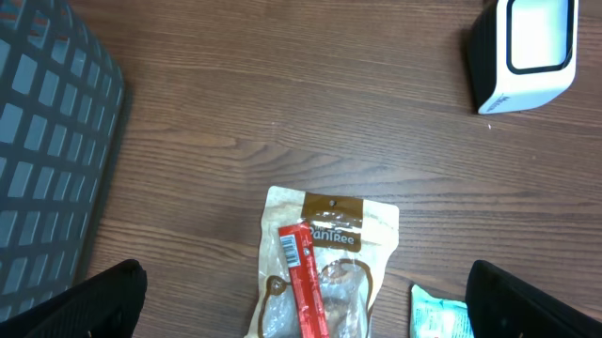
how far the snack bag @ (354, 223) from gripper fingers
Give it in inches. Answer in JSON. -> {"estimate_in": 10}
